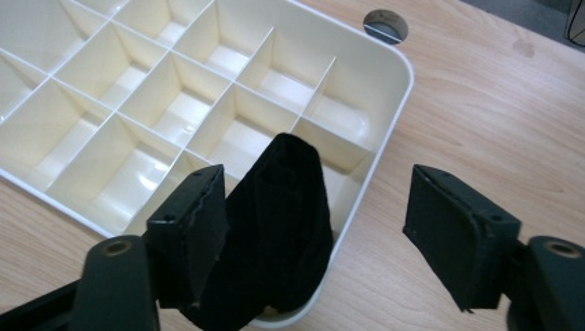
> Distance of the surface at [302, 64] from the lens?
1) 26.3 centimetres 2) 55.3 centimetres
1)
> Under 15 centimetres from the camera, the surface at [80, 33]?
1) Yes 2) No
2)
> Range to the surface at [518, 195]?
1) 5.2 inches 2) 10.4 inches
2)
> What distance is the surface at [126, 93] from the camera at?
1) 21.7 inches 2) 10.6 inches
2)
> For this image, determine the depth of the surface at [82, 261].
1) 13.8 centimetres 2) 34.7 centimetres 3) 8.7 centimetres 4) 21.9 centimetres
4)
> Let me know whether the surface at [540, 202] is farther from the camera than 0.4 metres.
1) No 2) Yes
1)
